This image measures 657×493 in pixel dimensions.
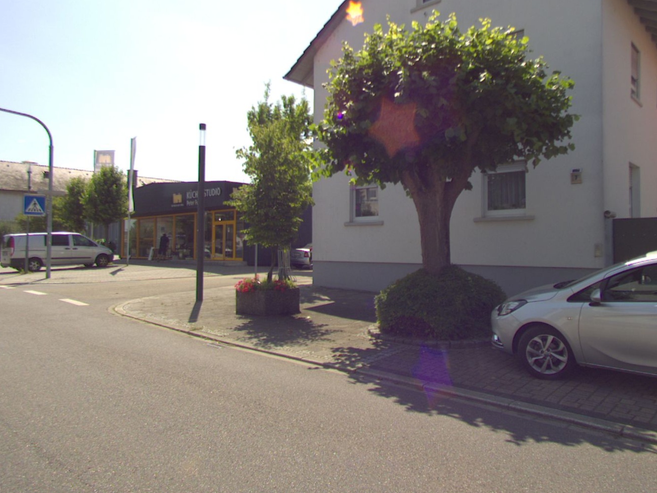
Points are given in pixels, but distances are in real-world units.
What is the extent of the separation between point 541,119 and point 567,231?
3.61m

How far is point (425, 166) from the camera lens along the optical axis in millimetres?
8914

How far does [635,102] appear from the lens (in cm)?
1138

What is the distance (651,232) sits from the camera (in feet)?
29.2

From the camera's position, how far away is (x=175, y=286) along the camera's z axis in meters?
18.1

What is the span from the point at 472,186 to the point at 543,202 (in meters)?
2.91

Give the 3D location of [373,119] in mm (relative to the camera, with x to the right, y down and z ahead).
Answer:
(695, -1886, 7491)

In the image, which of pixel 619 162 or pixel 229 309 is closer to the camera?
pixel 619 162

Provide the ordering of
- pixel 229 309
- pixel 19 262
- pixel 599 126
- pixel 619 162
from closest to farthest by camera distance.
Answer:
pixel 599 126, pixel 619 162, pixel 229 309, pixel 19 262

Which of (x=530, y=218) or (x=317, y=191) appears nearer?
(x=530, y=218)

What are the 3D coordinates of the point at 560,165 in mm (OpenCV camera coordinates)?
(4776, -1621, 9881)

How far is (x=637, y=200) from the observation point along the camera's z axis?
11623 mm

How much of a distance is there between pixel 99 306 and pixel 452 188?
31.1 ft

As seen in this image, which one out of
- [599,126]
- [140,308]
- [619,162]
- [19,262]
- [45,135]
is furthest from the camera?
[19,262]

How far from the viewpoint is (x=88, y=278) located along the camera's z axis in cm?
2293

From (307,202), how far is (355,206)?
3592 millimetres

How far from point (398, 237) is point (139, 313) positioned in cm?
641

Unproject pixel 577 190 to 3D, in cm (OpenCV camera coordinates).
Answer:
(502, -108, 965)

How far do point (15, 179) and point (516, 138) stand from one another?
2709 inches

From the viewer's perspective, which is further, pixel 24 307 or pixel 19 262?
pixel 19 262

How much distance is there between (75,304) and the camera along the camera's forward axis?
13163mm

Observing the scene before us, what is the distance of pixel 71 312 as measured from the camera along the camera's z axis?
11.8 meters

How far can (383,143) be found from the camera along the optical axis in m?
7.77
